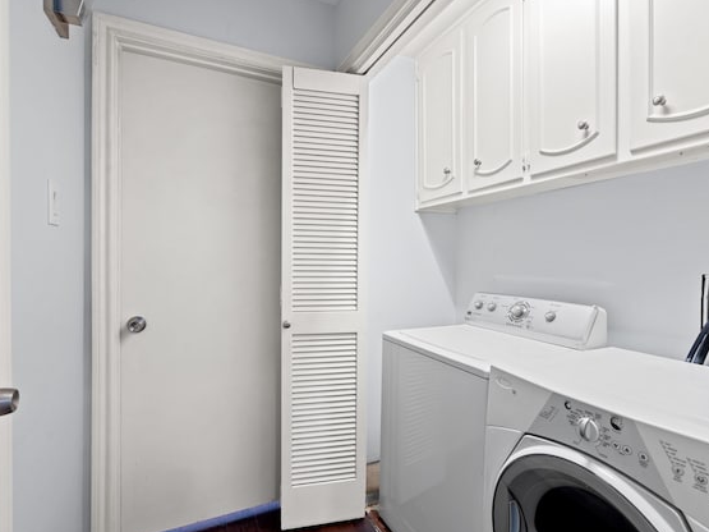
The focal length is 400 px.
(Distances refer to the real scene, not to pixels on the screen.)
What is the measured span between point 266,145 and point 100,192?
0.74m

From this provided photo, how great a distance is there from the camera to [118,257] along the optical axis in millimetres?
1644

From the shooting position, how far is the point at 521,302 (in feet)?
5.61

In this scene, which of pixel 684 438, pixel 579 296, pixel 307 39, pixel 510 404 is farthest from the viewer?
pixel 307 39

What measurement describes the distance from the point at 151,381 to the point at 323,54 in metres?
1.77

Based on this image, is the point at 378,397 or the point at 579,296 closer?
the point at 579,296

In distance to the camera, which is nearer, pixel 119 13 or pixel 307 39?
pixel 119 13

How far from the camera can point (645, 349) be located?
4.39 ft

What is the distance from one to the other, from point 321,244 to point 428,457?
1017mm

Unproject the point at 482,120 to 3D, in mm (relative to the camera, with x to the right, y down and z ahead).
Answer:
(540, -610, 1645)

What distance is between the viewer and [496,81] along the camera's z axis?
1561 mm

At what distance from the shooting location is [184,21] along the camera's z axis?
68.9 inches

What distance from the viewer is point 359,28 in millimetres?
1797

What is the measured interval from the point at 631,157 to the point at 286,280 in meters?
1.38

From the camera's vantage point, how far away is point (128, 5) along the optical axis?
165 cm

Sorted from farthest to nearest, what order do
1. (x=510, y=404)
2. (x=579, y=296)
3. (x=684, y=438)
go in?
1. (x=579, y=296)
2. (x=510, y=404)
3. (x=684, y=438)

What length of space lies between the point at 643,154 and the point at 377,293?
140 centimetres

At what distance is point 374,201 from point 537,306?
1002 millimetres

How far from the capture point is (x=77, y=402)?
1463 millimetres

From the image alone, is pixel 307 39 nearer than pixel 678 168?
No

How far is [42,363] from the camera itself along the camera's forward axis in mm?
1117

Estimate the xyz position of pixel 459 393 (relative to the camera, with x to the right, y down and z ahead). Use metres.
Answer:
(0.35, 0.42, 1.29)

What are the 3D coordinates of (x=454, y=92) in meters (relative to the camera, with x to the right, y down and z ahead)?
(0.46, -0.80, 1.82)
